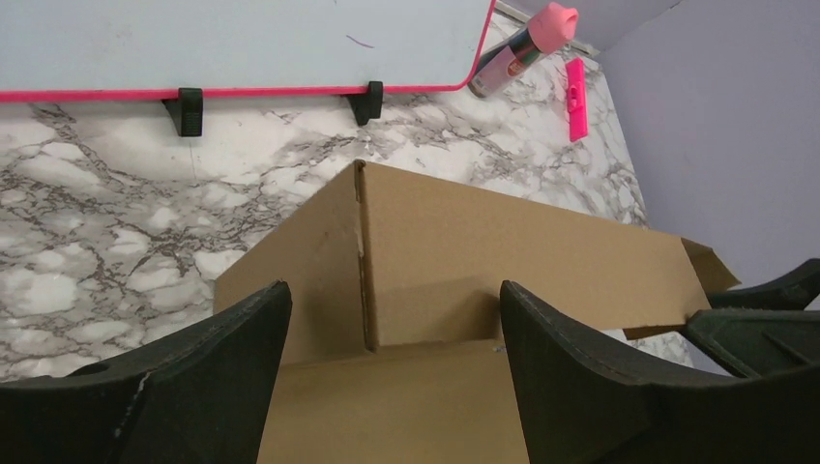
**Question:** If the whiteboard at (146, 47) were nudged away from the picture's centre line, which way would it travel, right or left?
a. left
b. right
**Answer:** a

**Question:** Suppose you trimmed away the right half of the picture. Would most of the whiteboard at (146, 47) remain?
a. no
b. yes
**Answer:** b

